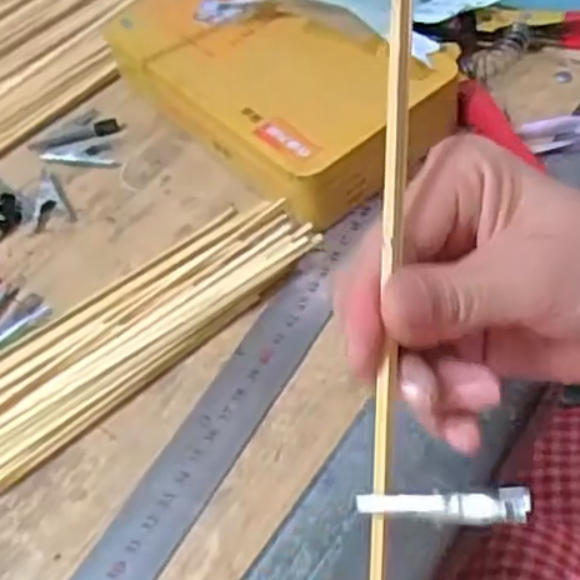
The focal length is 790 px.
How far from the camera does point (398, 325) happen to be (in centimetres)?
20.0

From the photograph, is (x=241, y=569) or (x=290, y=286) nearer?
(x=241, y=569)

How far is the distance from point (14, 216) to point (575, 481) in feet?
1.057

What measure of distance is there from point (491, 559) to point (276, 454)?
4.67 inches

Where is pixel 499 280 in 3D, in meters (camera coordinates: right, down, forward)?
(0.058, -0.003, 0.213)

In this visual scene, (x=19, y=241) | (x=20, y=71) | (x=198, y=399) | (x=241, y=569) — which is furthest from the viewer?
(x=20, y=71)

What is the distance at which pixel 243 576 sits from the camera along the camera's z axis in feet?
0.953

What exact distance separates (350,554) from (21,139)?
0.300 m

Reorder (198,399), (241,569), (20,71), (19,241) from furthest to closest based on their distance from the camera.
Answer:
(20,71), (19,241), (198,399), (241,569)

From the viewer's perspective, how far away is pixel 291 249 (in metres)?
0.356

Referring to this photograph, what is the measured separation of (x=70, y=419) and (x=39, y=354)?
0.036 meters

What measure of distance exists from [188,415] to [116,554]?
2.37 inches

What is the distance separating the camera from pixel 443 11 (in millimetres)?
429

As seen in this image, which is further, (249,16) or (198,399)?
(249,16)

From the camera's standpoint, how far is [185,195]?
408mm

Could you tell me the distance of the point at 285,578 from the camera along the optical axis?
0.934ft

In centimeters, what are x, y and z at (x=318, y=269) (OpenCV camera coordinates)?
(1.4, -1.0, 36.3)

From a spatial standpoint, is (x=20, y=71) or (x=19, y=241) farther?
(x=20, y=71)

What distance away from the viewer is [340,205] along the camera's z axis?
0.372m

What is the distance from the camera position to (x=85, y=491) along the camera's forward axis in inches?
12.64

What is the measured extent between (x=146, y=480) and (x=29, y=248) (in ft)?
0.480

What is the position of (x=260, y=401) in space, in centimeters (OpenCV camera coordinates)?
(-1.1, 4.6, 33.0)

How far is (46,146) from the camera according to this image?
0.441 meters
